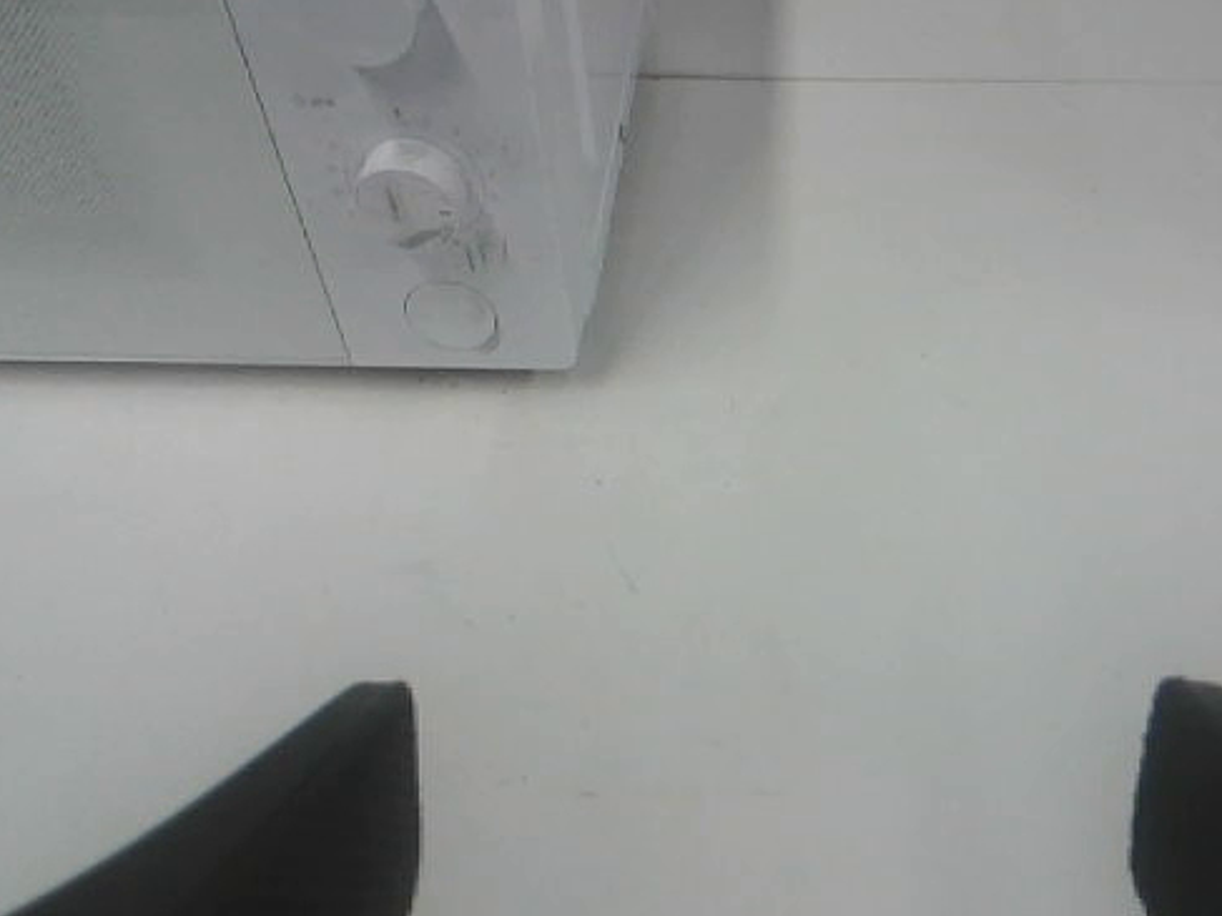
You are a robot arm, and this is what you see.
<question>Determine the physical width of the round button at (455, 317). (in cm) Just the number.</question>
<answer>3.4</answer>
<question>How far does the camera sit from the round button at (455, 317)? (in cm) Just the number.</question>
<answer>49.4</answer>
